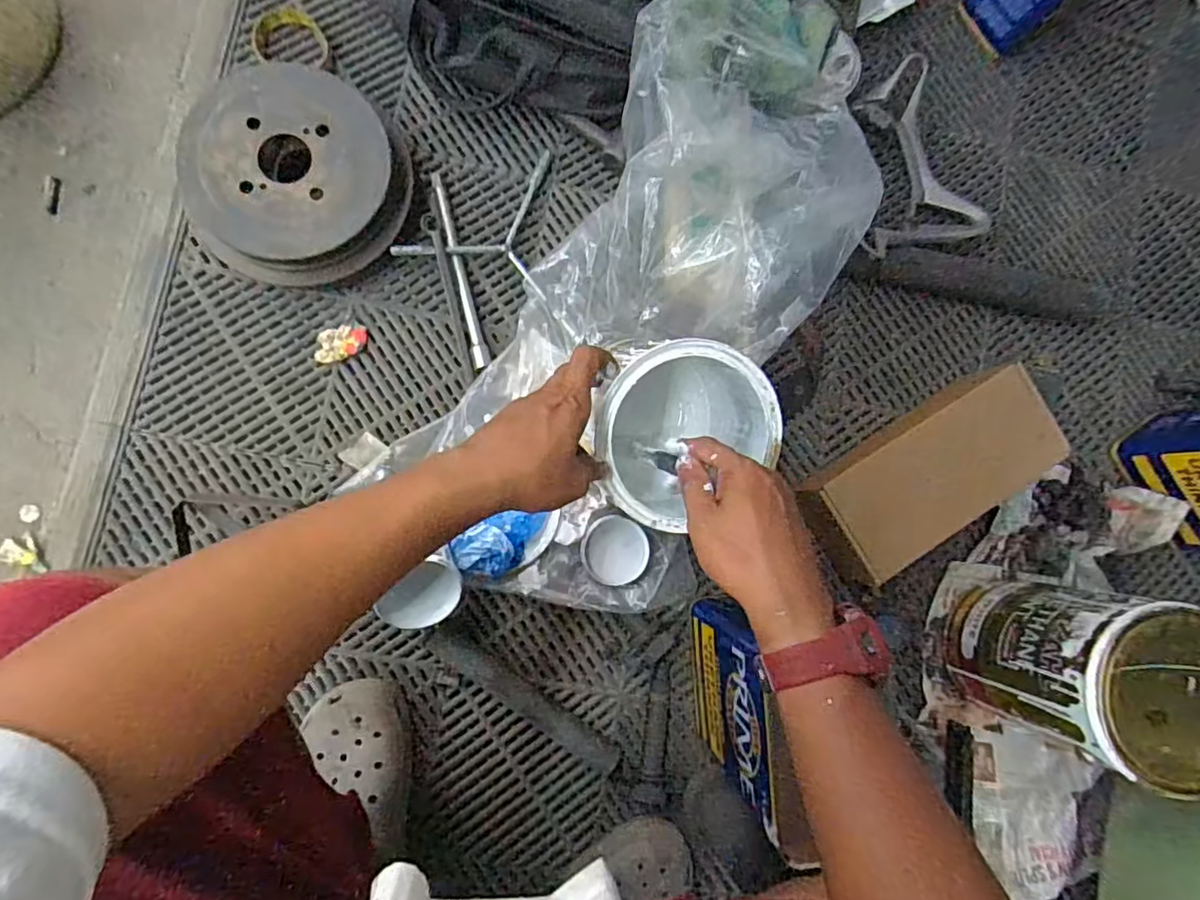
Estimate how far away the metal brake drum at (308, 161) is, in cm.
65.7
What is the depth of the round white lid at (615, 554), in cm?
67.4
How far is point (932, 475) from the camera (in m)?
0.645
